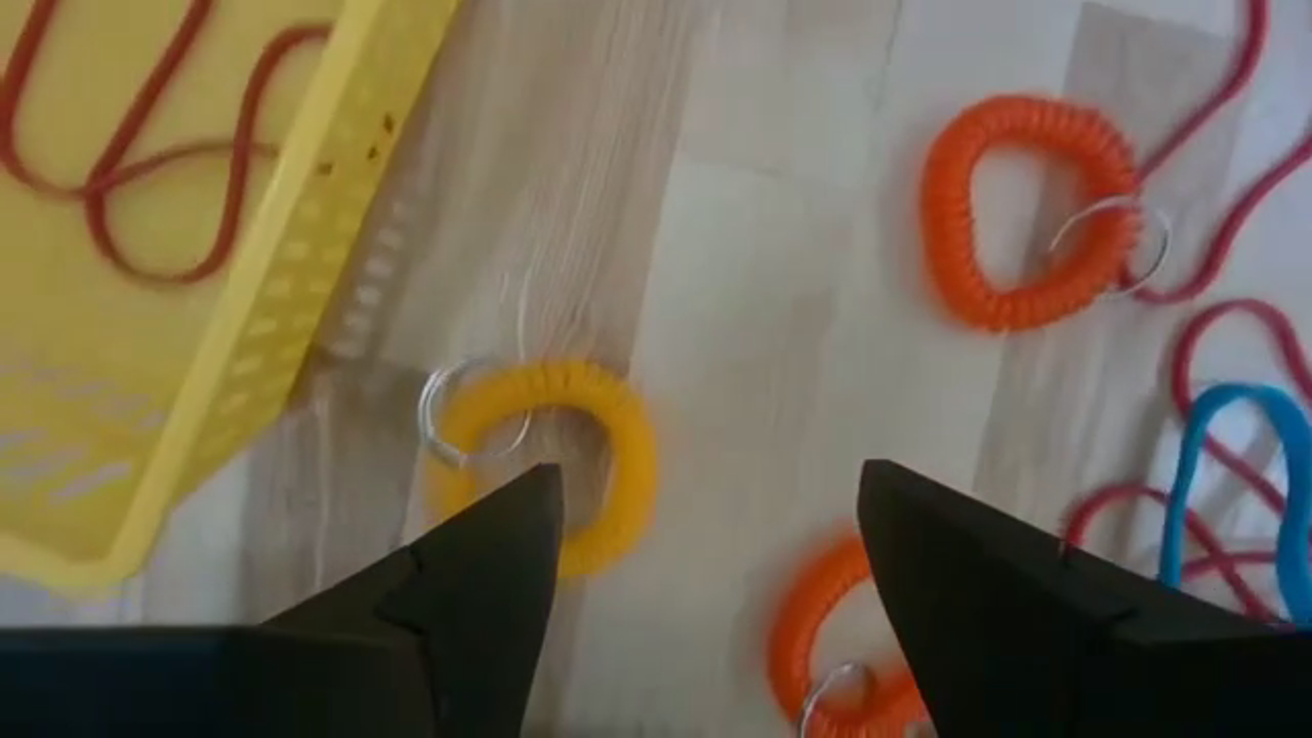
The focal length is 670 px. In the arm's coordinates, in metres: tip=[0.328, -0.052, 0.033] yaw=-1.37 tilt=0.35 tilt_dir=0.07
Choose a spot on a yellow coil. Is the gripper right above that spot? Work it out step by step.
Yellow coil: at (577, 386)
Going straight down, the gripper lands at: (694, 457)
Offset right in the picture ~ -0.026 m
Offset up in the picture ~ 0.017 m
Picture right, in the arm's axes = (cos(yaw), sin(yaw)) = (cos(-1.37), sin(-1.37)) = (0.199, -0.980)
Picture up, in the arm's axes = (-sin(yaw), cos(yaw)) = (0.980, 0.199)
Move = offset right * picture right + offset up * picture up = -0.026 * (0.199, -0.980) + 0.017 * (0.980, 0.199) = (0.011, 0.029) m
New position = tip + move = (0.328, -0.052) + (0.011, 0.029) = (0.339, -0.023) m
Distance to move = sqrt(0.011**2 + 0.029**2) = 0.031 m
Lined up (within 0.02 m)? 0.031 >= 0.02, so no
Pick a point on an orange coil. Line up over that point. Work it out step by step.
Orange coil: at (1062, 130)
Going straight down, the gripper lands at: (694, 457)
Offset right in the picture ~ 0.086 m
Offset up in the picture ~ 0.075 m
Picture right, in the arm's axes = (cos(yaw), sin(yaw)) = (cos(-1.37), sin(-1.37)) = (0.199, -0.980)
Picture up, in the arm's axes = (-sin(yaw), cos(yaw)) = (0.980, 0.199)
Move = offset right * picture right + offset up * picture up = 0.086 * (0.199, -0.980) + 0.075 * (0.980, 0.199) = (0.091, -0.069) m
New position = tip + move = (0.328, -0.052) + (0.091, -0.069) = (0.419, -0.121) m
Distance to move = sqrt(0.091**2 + (-0.069)**2) = 0.114 m
Lined up to begin with (within 0.02 m)? 0.114 >= 0.02, so no
